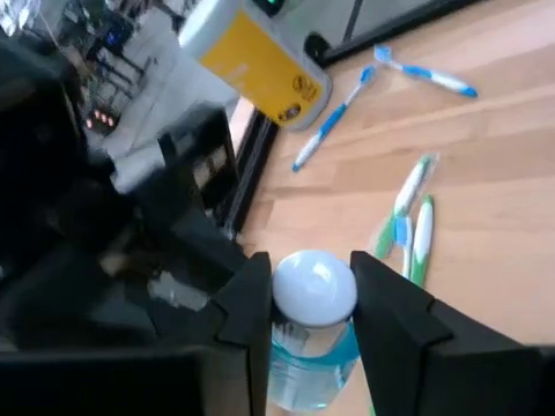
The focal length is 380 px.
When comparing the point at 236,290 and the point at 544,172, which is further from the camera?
the point at 544,172

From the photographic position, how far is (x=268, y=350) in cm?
8.8

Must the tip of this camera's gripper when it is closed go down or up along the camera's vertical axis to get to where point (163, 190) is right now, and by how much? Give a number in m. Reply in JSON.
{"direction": "up", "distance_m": 0.025}

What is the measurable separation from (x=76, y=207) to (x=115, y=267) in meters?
0.03

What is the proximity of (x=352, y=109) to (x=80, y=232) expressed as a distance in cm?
43.4

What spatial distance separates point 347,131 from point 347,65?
13.3 cm

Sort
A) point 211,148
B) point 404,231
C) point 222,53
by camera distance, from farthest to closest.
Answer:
1. point 222,53
2. point 404,231
3. point 211,148

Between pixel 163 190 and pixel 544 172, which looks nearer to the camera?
pixel 163 190

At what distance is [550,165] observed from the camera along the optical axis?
29.7cm

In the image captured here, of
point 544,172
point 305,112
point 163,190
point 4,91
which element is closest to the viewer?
point 4,91

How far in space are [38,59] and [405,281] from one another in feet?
0.46

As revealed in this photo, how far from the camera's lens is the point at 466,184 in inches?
13.59

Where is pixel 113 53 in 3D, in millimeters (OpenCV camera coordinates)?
(-2412, -2276, 5490)

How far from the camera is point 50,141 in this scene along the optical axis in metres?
0.14

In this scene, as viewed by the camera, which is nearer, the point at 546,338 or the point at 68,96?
the point at 68,96

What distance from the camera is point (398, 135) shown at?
433mm

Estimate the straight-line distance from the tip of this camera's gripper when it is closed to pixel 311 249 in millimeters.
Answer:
351

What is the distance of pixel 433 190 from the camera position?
36.9 centimetres

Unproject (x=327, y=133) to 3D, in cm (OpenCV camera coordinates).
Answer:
(7.2, -10.7, 53.5)

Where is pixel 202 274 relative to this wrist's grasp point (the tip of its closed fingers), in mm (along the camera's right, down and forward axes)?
(-42, 10, 48)

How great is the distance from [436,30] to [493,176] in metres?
0.23

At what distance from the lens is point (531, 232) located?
287mm

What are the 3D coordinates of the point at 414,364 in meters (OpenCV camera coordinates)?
(0.024, 0.027, 0.066)

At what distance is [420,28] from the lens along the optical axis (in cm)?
48.5

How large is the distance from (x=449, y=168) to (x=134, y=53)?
6.12 metres

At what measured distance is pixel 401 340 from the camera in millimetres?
70

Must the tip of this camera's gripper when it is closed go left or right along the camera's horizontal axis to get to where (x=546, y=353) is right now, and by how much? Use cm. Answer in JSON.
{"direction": "right", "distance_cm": 1.7}
